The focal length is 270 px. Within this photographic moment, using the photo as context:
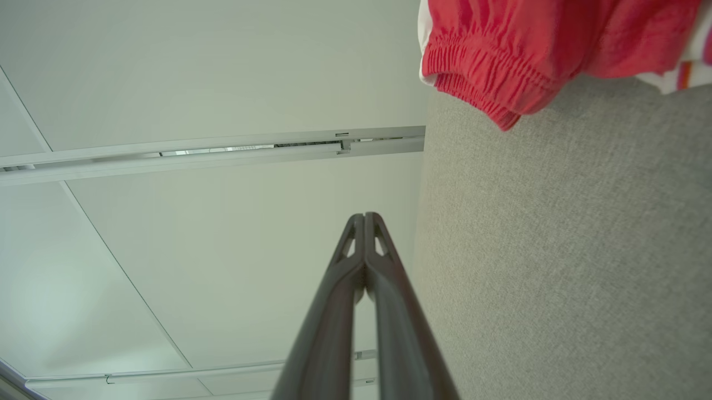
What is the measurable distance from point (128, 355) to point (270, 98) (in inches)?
50.52

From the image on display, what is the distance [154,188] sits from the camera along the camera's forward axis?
0.762m

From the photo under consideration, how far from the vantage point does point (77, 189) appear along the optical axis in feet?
2.445

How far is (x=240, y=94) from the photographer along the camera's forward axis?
0.657 m

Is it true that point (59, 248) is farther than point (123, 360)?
No

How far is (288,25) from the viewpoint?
588 millimetres

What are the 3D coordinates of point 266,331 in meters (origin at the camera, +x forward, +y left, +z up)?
(1.124, 0.362, -0.539)

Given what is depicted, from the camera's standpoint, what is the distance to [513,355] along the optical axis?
0.213 metres

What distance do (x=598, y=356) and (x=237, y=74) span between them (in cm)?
74.0

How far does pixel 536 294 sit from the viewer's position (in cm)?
18.5

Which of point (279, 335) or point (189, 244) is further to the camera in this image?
point (279, 335)

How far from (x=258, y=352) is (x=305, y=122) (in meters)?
1.045

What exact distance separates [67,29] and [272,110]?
0.468 metres

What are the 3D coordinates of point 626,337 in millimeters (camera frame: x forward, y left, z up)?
(128, -133, -67)

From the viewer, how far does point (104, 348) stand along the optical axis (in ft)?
3.613

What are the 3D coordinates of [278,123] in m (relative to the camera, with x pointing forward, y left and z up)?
(0.701, 0.194, 0.196)

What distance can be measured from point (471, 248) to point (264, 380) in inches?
56.04

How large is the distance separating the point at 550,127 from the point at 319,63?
0.578 meters

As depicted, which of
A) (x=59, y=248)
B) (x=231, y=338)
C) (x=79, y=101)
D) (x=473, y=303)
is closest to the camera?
(x=473, y=303)

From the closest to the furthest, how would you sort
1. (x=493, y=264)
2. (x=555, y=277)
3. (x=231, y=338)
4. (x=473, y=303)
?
(x=555, y=277) → (x=493, y=264) → (x=473, y=303) → (x=231, y=338)

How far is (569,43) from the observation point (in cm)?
9.7

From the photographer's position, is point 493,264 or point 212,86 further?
point 212,86

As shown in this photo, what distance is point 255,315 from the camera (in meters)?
1.066
